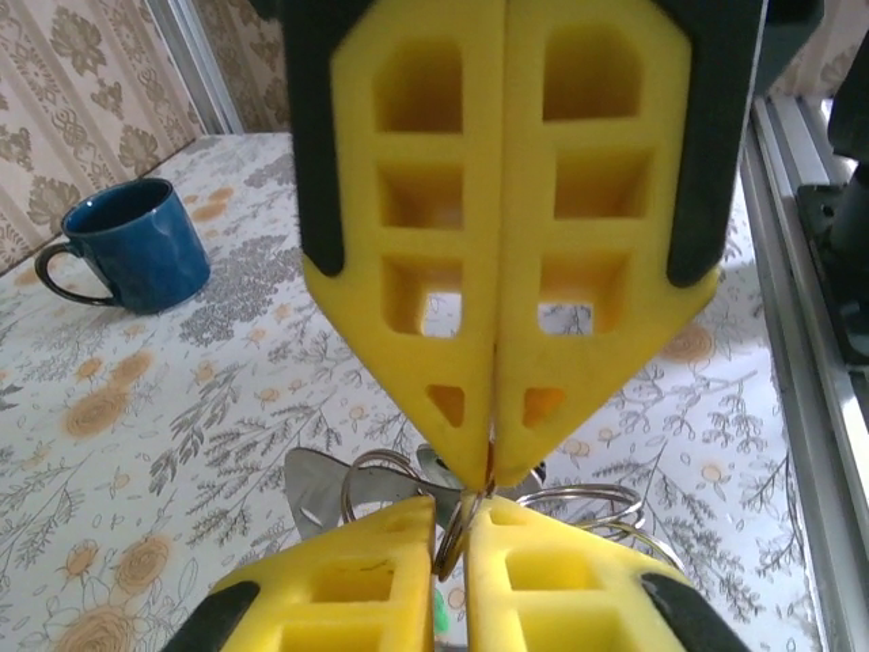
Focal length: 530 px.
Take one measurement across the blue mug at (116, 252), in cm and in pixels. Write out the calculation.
Real size ~ 10.8 cm
Opposite edges: (89, 198), (146, 313)
Size in pixels = sqrt((146 - 89)**2 + (313 - 198)**2) = 128 px
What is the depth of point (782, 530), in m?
0.239
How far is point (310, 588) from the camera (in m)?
0.067
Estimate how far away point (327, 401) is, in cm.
34.4
